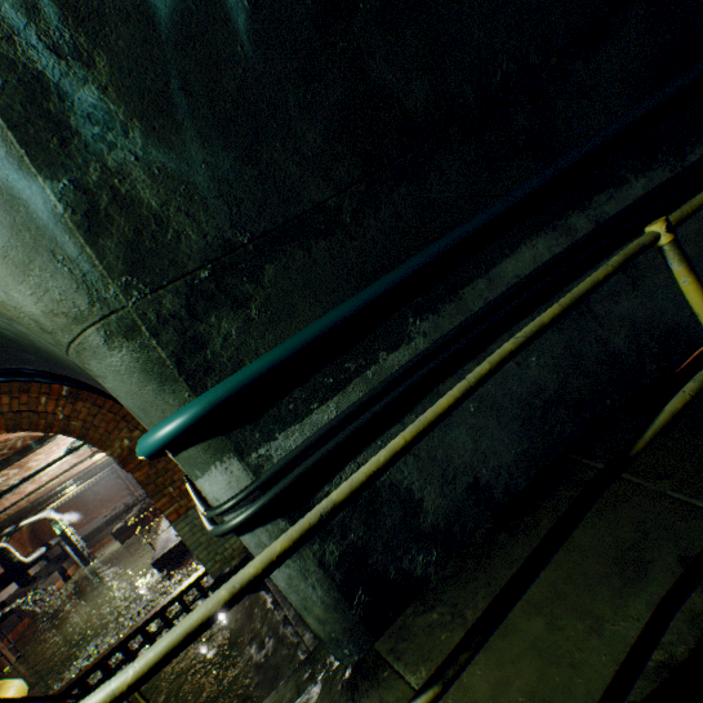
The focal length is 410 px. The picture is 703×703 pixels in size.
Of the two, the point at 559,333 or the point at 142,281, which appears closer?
the point at 142,281

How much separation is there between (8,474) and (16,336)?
13.4m

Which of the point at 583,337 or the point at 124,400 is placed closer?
the point at 124,400

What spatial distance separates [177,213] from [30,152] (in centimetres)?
58

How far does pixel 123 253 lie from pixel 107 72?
0.74 metres

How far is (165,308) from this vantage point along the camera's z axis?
214 centimetres

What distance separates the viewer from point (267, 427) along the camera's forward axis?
2268mm

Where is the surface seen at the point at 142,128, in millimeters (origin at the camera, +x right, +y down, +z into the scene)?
(-960, -1022, 1995)

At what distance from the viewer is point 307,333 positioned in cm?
231

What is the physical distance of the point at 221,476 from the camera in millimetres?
2160

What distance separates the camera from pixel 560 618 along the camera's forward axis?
1695 millimetres

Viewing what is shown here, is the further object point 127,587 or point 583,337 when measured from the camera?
point 127,587

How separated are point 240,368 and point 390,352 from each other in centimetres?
91

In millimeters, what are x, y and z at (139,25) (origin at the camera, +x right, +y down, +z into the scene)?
(-902, -1392, 1876)

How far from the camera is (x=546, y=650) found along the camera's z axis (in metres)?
1.61

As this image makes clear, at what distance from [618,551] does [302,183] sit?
8.14 feet

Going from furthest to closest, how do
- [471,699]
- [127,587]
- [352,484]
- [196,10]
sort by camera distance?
[127,587]
[196,10]
[471,699]
[352,484]

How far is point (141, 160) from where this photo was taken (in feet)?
6.64

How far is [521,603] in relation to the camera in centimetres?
189

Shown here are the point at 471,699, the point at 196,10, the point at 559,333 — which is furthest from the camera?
the point at 559,333

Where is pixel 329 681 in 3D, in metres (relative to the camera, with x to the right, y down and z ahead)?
(-0.12, 1.84, 2.21)

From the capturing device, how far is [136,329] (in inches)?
81.7

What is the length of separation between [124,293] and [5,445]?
33.0ft
